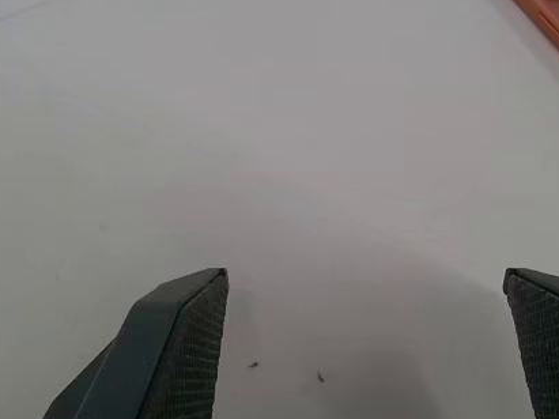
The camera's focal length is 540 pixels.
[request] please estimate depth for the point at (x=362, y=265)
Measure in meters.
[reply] Approx. 0.121 meters
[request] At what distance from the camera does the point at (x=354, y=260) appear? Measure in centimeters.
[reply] Approx. 12.2 centimeters
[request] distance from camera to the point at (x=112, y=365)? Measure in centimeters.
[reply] Approx. 6.6 centimeters
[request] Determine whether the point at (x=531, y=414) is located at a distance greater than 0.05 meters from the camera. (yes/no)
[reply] Yes
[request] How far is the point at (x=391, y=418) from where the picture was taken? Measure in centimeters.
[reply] Approx. 9.7 centimeters
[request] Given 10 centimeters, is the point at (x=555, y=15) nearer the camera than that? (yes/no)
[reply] No
